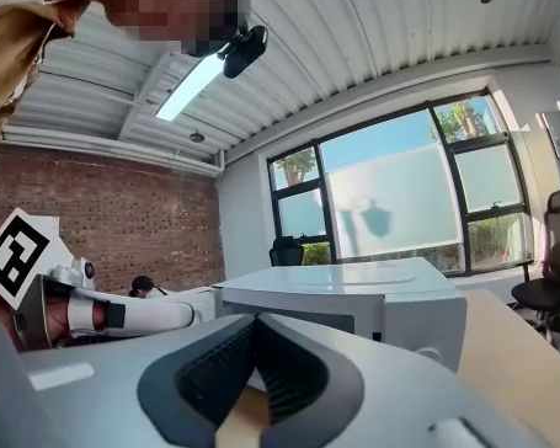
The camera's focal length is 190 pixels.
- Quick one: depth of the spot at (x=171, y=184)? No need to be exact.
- Around 112 in.
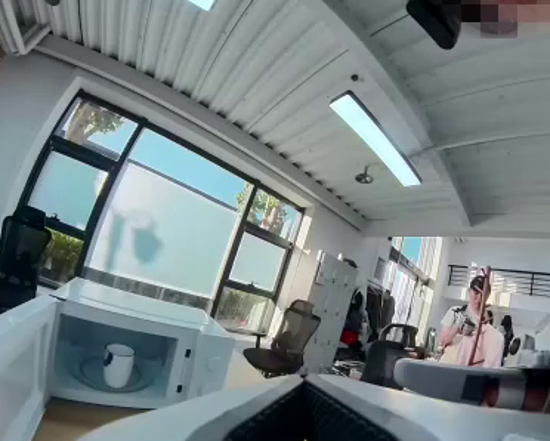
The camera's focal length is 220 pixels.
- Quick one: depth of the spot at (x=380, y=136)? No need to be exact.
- Around 65 in.
